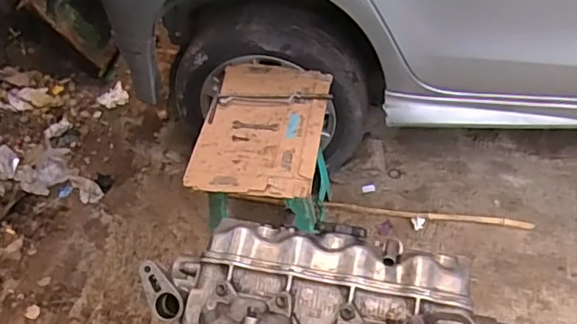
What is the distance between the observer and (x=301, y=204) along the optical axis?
1.36 meters

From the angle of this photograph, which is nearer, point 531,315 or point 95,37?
point 531,315

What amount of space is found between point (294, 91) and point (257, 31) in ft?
0.63

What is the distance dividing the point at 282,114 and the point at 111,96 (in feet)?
3.05

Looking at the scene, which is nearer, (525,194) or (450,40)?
(450,40)

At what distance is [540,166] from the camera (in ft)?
5.67

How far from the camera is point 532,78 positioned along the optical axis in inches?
55.08

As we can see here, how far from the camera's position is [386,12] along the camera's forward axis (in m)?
1.33

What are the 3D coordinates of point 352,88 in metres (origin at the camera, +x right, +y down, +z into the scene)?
(0.172, -0.197, 1.484)

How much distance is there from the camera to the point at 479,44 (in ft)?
4.52

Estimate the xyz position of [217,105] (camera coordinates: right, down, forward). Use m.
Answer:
(-0.176, -0.139, 1.364)

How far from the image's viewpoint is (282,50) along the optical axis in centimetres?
140.5

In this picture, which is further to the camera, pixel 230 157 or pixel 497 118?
pixel 497 118

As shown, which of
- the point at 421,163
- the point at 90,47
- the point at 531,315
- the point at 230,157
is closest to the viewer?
the point at 230,157

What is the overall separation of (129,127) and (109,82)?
26.0cm

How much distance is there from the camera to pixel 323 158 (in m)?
1.62

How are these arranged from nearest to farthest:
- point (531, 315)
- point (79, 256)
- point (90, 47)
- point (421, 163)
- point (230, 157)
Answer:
point (230, 157), point (531, 315), point (79, 256), point (421, 163), point (90, 47)

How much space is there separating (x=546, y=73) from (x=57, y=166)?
58.44 inches

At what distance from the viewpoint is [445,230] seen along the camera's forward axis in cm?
160.7

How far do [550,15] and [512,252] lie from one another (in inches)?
25.07

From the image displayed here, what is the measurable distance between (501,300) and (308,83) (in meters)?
0.76

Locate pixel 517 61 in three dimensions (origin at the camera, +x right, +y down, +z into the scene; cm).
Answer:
(57.7, -25.3, 138.7)

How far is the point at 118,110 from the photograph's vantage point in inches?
77.62
